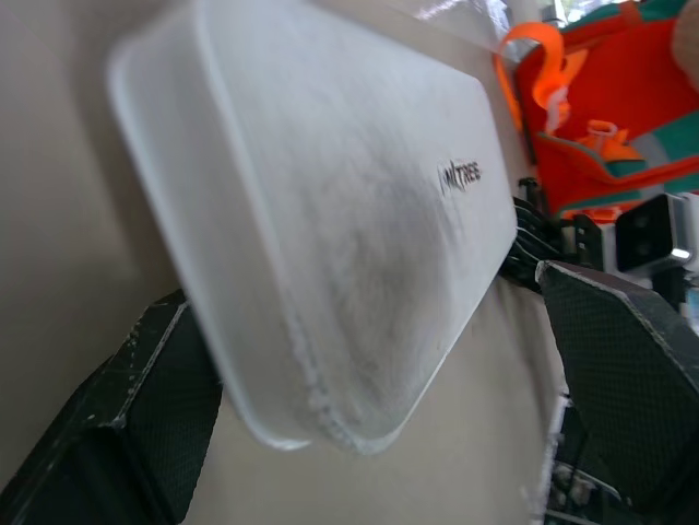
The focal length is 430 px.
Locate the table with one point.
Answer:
[66, 219]

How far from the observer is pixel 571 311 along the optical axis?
85 millimetres

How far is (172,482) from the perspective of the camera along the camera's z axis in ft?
0.21

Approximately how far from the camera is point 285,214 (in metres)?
0.07

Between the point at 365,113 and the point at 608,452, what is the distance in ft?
0.27

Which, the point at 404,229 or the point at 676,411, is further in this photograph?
the point at 404,229

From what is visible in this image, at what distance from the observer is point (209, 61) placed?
0.07m

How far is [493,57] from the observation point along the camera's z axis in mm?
422

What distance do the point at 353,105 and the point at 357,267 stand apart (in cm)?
3.8

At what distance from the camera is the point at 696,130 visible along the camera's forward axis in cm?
36.0

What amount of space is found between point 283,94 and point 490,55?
0.42m

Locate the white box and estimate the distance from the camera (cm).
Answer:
[329, 219], 7.5 cm

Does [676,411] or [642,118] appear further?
[642,118]

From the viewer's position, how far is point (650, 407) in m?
0.06

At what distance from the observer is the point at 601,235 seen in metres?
0.27

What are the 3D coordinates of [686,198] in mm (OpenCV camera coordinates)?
(185, -36, 234)

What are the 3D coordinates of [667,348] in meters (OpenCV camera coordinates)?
(0.045, 0.012, 0.061)

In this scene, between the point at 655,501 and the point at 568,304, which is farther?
the point at 568,304
